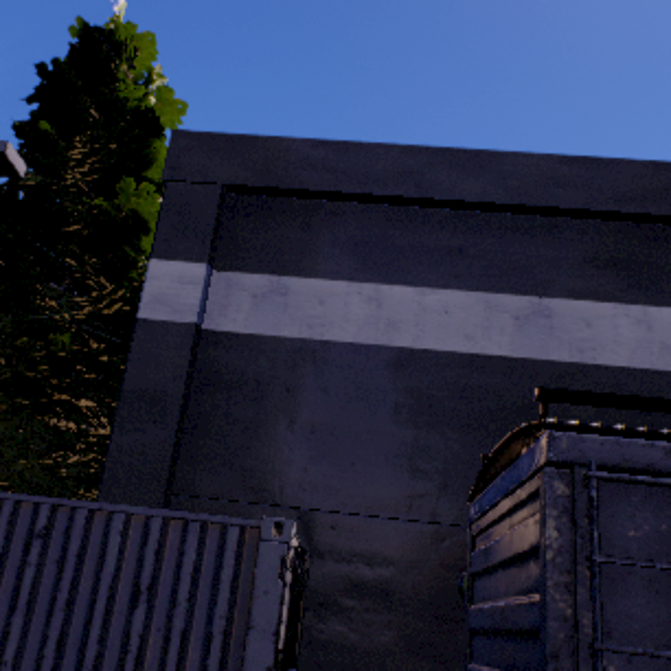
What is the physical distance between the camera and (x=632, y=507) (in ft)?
15.1

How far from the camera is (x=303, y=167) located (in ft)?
37.7

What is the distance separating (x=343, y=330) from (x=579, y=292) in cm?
365

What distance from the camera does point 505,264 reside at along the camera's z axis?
11.1m

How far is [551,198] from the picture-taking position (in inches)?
442

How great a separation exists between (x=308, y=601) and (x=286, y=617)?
144 inches

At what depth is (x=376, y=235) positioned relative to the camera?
1129 cm

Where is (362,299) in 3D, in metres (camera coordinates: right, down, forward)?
(0.41, -0.55, 10.86)

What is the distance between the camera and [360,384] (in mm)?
10316

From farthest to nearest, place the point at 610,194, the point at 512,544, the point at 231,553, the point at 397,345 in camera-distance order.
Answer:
1. the point at 610,194
2. the point at 397,345
3. the point at 512,544
4. the point at 231,553

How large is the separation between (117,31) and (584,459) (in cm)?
1550

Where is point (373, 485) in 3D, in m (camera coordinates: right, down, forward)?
(0.52, 2.10, 9.74)

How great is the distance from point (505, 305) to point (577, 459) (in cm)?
634

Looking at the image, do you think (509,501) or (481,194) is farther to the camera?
(481,194)

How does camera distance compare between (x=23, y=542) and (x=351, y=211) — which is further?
(x=351, y=211)

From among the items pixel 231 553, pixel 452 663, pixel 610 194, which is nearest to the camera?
pixel 231 553

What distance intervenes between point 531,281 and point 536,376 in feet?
5.05

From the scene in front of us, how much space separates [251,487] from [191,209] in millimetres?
4574

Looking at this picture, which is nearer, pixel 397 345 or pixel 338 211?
pixel 397 345

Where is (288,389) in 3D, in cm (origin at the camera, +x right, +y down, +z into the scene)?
(-70, 80, 1029)

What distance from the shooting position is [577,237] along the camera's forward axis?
1126 centimetres

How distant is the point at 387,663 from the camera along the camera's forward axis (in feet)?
29.1

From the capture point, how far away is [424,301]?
35.6ft
